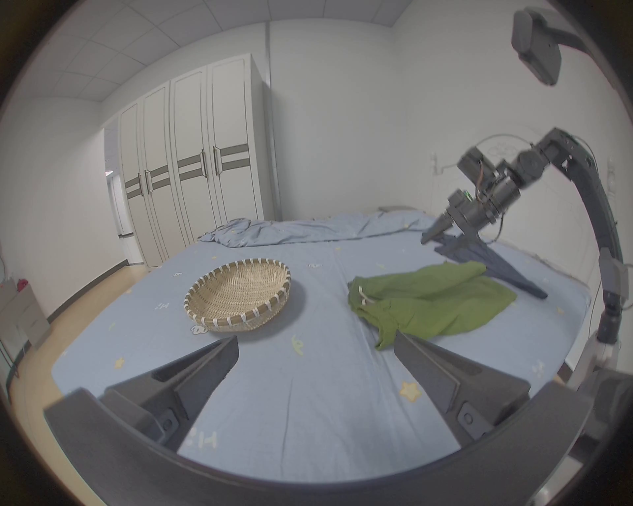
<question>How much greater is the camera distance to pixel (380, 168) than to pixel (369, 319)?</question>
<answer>1.47 meters.</answer>
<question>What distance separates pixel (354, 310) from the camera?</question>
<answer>0.34 meters.</answer>
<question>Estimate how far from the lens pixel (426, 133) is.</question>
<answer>1.27 meters.</answer>
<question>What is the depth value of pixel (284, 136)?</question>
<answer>1.56 meters.</answer>
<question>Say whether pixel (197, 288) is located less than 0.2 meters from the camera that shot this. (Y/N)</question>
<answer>N.</answer>
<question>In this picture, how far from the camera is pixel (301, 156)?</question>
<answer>1.67 meters.</answer>
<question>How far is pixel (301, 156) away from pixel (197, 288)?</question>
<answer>1.70 meters.</answer>
